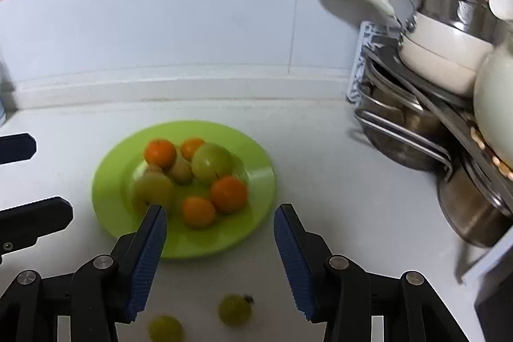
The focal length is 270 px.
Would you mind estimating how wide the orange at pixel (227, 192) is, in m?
0.039
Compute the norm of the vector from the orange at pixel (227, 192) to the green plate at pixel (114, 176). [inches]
5.9
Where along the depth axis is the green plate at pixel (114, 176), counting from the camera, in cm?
32.2
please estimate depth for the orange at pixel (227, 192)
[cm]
27.5
